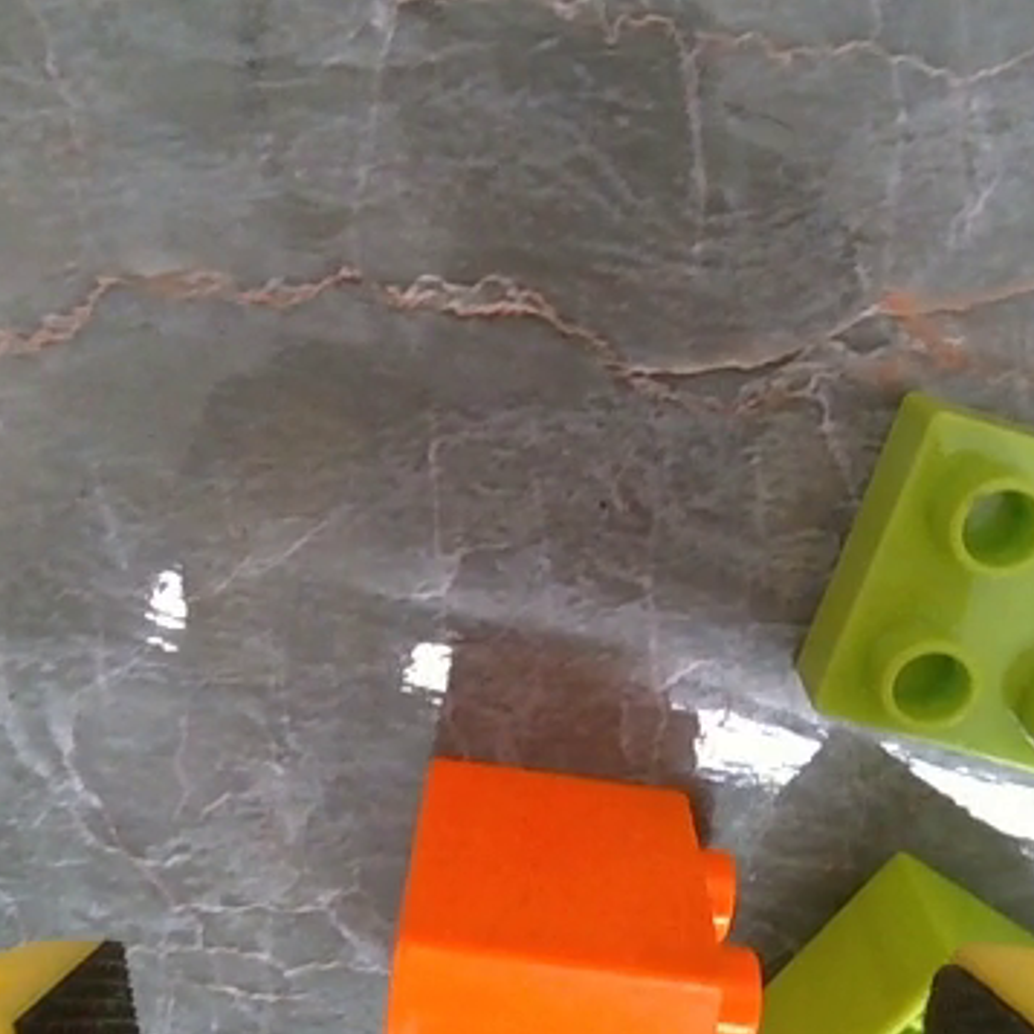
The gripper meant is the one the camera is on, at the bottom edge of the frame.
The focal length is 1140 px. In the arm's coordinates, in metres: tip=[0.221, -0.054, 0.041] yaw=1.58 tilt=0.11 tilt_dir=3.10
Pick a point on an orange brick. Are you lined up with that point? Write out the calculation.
Orange brick: pixel (543, 1009)
Spot straight below the gripper: (527, 931)
Gap right in the image ≈ 0.001 m
Gap up in the image ≈ -0.006 m
Image right, in the arm's axes = (cos(yaw), sin(yaw)) = (cos(1.58), sin(1.58)) = (-0.009, 1.000)
Image up, in the arm's axes = (-sin(yaw), cos(yaw)) = (-1.000, -0.009)
Move = gap right * image right + gap up * image up = 0.001 * (-0.009, 1.000) + (-0.006) * (-1.000, -0.009) = (0.006, 0.001) m
Goal = tip + move = (0.221, -0.054) + (0.006, 0.001) = (0.227, -0.053) m
Distance to move = sqrt(0.006^2 + 0.001^2) = 0.006 m
Lined up (within 0.02 m)? 0.006 < 0.02, so yes
